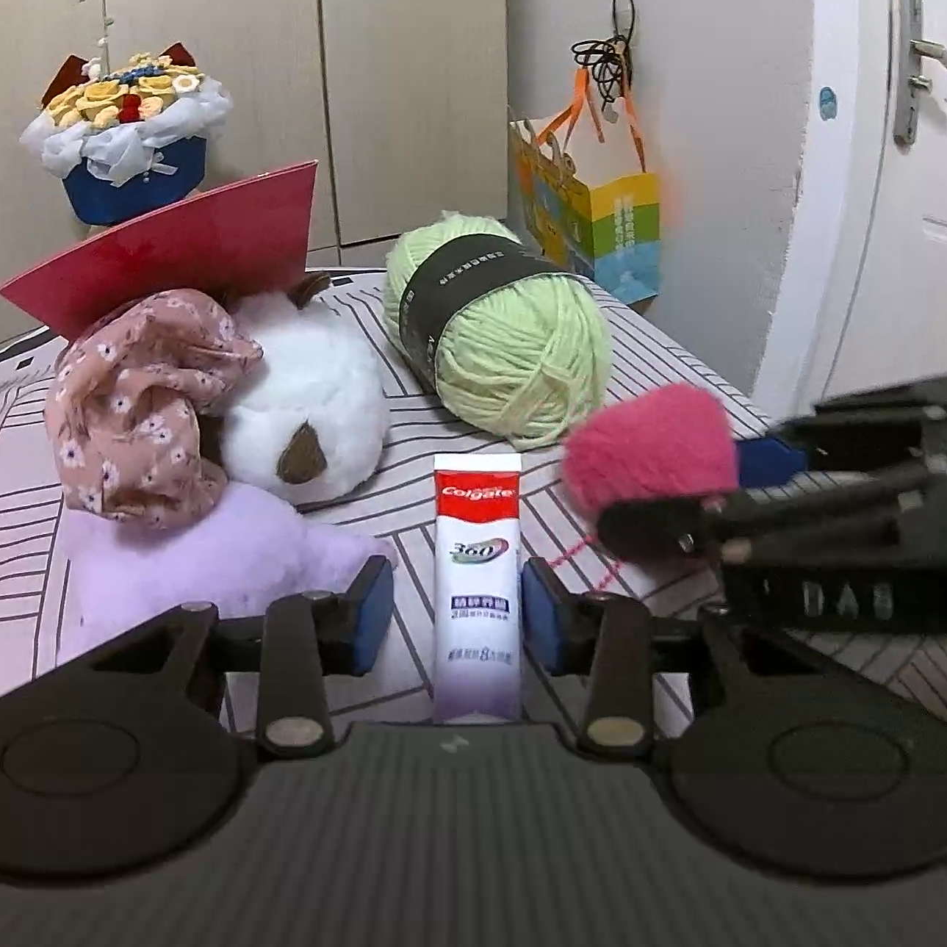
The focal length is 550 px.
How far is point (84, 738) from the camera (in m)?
0.048
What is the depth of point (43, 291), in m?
0.112
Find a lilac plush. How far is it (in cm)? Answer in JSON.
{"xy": [189, 573], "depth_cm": 12.5}
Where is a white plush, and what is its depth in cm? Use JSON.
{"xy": [306, 404], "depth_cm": 16.9}
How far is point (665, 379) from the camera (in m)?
0.275
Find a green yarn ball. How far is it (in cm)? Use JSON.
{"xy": [505, 345], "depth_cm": 19.8}
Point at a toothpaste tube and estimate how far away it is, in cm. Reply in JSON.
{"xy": [479, 580], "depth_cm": 14.6}
